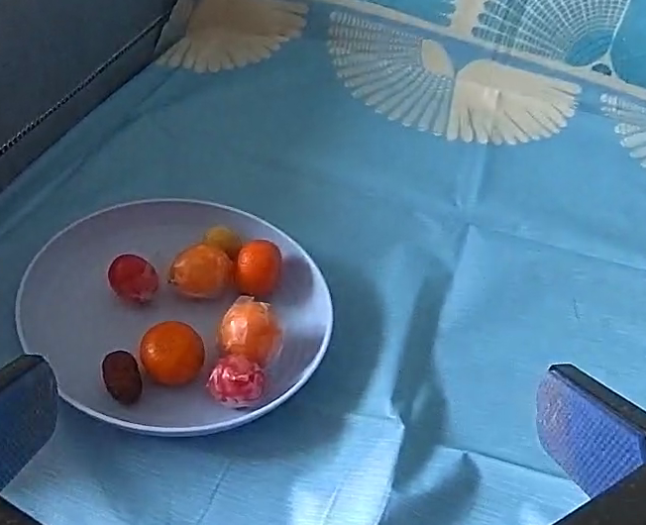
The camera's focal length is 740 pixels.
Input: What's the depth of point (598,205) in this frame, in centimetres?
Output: 60.0cm
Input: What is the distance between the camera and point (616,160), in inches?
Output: 25.6in
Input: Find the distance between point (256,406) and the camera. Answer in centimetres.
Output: 41.6cm
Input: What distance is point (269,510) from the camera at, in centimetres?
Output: 37.6cm
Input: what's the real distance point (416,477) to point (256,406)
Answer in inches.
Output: 3.9in
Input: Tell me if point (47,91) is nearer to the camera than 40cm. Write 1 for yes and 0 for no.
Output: 0
